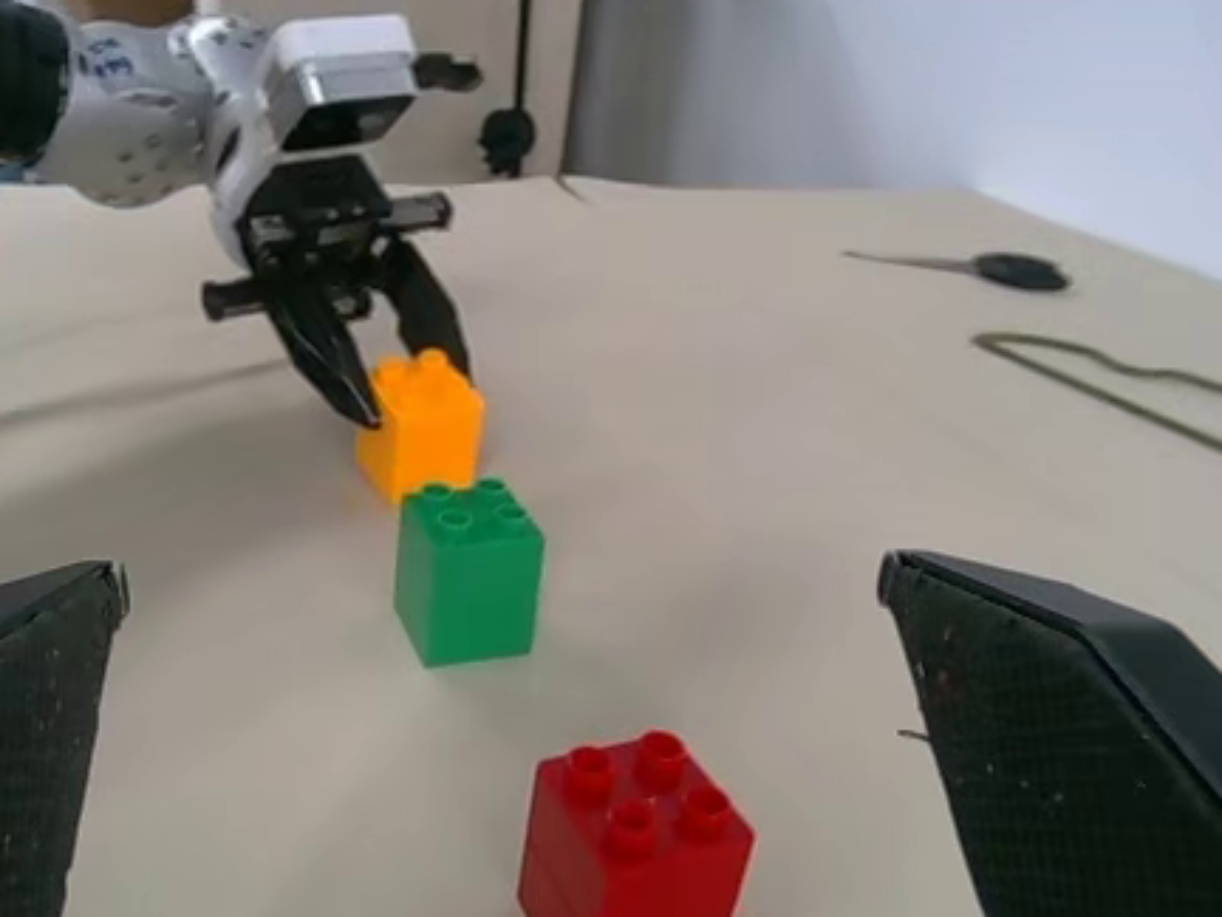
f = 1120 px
- Which would survive longer if the image were gradually cropped from the right: the orange-yellow cube at [428, 440] or the red cube at [635, 841]?
- The orange-yellow cube.
- After swapping the red cube at [635, 841] with the orange-yellow cube at [428, 440], is the red cube at [635, 841] on the left or right side of the orange-yellow cube at [428, 440], as seen by the camera?
- Left.
- If a torch held at the camera lights two identical objects, which ends up lit more weakly, the green cube at [470, 547] or the red cube at [635, 841]?
- The green cube.
